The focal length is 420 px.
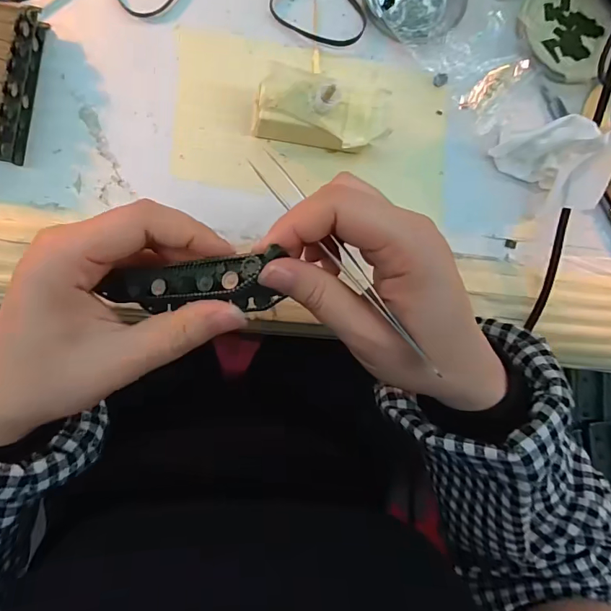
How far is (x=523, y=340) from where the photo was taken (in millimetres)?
252

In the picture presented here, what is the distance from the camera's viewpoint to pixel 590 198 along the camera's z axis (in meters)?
0.30

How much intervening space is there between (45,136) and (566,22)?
1.309ft

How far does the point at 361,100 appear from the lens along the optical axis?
258 millimetres

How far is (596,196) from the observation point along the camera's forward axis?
0.29 meters

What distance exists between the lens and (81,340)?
16.6 cm

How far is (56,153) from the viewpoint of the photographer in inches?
9.82

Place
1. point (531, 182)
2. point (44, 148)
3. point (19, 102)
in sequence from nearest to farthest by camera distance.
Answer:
point (19, 102), point (44, 148), point (531, 182)

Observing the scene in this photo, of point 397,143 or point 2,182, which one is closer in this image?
point 2,182

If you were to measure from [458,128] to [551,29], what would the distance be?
117mm

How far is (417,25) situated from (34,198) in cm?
29.3

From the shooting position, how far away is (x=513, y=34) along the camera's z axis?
0.31m

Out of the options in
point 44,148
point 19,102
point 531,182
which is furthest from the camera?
point 531,182

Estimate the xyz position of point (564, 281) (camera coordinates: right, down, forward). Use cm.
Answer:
(19.1, -2.1, 33.8)

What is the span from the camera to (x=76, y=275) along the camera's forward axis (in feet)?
0.52

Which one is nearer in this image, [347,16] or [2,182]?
[2,182]

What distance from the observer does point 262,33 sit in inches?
10.85

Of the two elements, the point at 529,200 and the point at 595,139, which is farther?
the point at 529,200

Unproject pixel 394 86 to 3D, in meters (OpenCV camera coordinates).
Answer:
(0.062, -0.156, 0.288)

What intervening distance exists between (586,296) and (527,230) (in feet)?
0.22

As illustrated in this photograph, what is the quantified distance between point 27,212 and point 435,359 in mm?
251

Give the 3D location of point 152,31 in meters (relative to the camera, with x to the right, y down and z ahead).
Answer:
(-0.104, -0.188, 0.257)

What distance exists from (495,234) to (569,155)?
0.228 ft
